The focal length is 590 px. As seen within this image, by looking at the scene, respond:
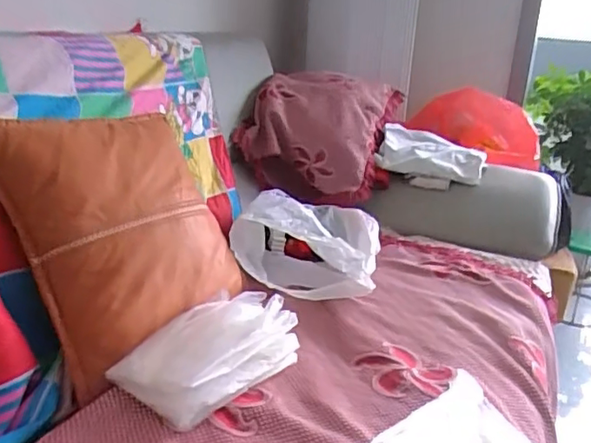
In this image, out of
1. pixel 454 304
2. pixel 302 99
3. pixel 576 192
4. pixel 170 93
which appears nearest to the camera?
pixel 454 304

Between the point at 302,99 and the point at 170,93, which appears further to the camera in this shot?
the point at 302,99

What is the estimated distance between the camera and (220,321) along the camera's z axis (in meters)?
0.819

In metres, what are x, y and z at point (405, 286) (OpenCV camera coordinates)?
(0.207, 0.122, 1.104)

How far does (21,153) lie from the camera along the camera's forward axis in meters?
0.800

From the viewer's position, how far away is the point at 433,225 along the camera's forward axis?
133.4cm

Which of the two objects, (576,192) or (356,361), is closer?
(356,361)

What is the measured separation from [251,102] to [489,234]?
2.028 ft

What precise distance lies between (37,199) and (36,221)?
3.0cm

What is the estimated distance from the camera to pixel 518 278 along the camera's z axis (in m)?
1.177

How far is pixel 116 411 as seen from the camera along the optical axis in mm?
721

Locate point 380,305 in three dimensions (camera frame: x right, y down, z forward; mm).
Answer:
(147, 146, 1019)

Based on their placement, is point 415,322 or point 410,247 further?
point 410,247

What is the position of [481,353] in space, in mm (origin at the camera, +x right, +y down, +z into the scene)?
(291, 205, 913)

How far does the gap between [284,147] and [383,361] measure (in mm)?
668

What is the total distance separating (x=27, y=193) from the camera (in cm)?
80.3

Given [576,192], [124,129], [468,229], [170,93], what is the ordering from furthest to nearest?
[576,192] > [468,229] > [170,93] > [124,129]

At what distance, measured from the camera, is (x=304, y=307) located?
0.999 meters

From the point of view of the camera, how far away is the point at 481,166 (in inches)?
58.75

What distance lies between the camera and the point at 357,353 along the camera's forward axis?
0.877 metres

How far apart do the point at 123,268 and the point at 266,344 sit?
0.224 meters

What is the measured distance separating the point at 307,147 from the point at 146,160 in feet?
1.821

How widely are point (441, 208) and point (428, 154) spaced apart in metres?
0.169
